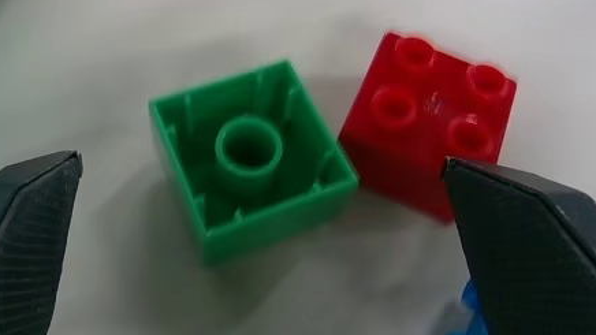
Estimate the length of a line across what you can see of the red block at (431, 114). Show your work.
Physical span: about 3.4 cm
Edge pixels: (395, 198), (456, 59)
Apparent span = sqrt((456 - 395)^2 + (198 - 59)^2) = 152 px
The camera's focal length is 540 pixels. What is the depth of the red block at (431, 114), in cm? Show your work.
Depth = focal length * physical span / apparent span = 540 * 3.4 / 152 = 12.1 cm
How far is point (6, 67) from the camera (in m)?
0.138
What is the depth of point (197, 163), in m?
0.125
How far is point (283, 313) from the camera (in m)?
0.111
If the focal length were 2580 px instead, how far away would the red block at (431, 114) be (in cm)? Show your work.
Depth = focal length * physical span / apparent span = 2580 * 3.4 / 152 = 57.7 cm
